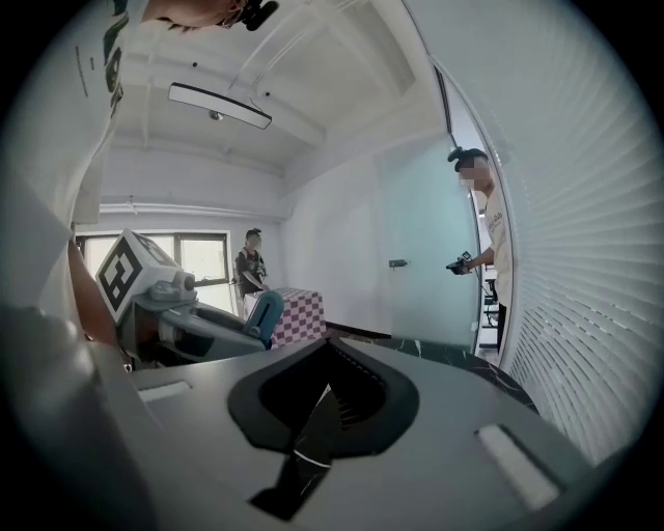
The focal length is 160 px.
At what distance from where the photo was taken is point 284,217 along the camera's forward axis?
3.101 metres

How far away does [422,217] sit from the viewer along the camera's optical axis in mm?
1486

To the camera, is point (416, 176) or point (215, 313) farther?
point (416, 176)

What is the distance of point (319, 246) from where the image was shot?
2.542 metres

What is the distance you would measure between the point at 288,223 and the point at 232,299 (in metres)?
1.901

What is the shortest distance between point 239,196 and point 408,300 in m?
3.243

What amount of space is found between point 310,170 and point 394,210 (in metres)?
1.841

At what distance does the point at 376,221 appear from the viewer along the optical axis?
185.5cm

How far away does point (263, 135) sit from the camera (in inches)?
86.54

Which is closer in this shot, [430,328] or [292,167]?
[430,328]

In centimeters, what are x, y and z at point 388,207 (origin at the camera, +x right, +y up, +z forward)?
(68.0, 64.3, 173.8)

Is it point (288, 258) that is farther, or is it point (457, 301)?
point (288, 258)

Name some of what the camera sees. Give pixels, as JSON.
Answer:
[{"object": "utility knife", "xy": [320, 426]}]

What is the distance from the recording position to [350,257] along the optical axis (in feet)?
7.045

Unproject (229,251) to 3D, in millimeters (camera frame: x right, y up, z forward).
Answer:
(-1946, 198, 2672)

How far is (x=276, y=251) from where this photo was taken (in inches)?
130.09

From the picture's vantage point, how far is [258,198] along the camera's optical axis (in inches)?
112.89

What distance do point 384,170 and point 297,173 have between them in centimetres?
192.4
